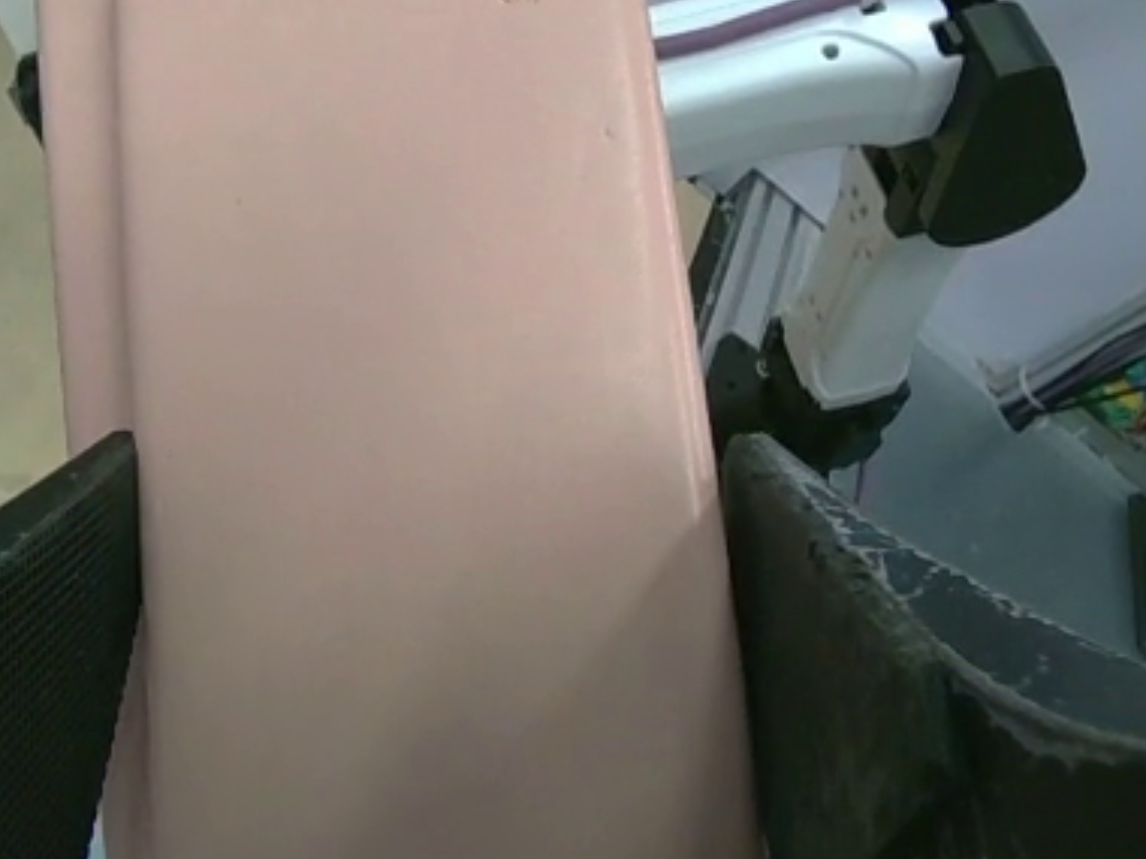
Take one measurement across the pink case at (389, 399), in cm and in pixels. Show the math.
Actual span ≈ 7.4 cm
Endpoints: (73, 437), (696, 363)
Span in pixels = √((696 − 73)² + (437 − 363)²) = 627 px
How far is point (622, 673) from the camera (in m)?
0.119
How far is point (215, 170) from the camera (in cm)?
13.5
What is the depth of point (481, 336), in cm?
12.7
